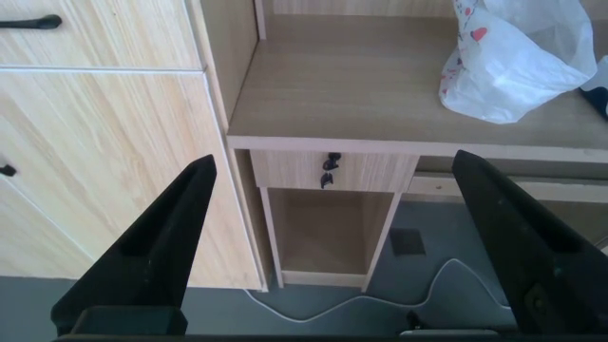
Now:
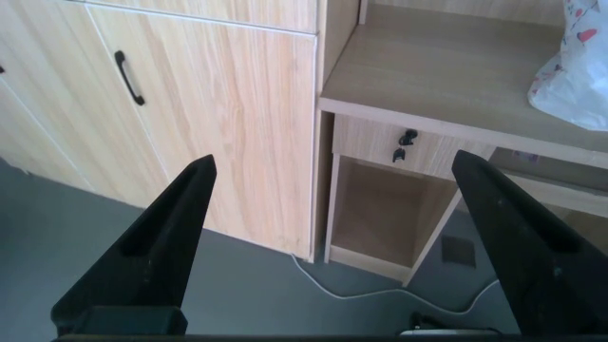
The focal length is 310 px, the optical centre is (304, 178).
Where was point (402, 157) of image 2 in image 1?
[330, 180]
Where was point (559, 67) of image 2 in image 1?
[461, 63]
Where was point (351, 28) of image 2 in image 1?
[252, 45]
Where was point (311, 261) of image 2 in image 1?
[265, 290]
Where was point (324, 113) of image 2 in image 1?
[237, 151]
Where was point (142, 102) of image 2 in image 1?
[12, 171]
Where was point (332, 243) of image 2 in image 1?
[283, 269]
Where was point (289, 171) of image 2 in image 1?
[215, 213]
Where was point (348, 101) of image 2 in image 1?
[259, 134]
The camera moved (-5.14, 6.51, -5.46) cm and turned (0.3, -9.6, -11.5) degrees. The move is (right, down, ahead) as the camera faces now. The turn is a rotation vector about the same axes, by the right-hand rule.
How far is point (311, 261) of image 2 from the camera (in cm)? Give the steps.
Match in image 1: (265, 290)
Lens distortion: small
With the camera's turn undone = (265, 290) rotated by (-0.3, 9.6, 11.5) degrees = (295, 286)
Parallax in y = 286 - 261 = 25 px
Pixels from centre = 286 - 178 = 108 px
Depth = (focal length × move down - pixels from centre × move ahead) / parallax = (310 × 6.51 - 108 × (-5.46)) / 25 = (2018.1 - (-589.68)) / 25 = 2607.78 / 25 = 104.3 cm
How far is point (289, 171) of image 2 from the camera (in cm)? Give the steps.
Match in image 1: (215, 213)
Lens distortion: small
With the camera's turn undone = (215, 213) rotated by (-0.3, 9.6, 11.5) degrees = (264, 201)
Parallax in y = 201 - 171 = 30 px
Pixels from centre = 201 - 178 = 23 px
Depth = (focal length × move down - pixels from centre × move ahead) / parallax = (310 × 6.51 - 23 × (-5.46)) / 30 = (2018.1 - (-125.58)) / 30 = 2143.68 / 30 = 71.5 cm
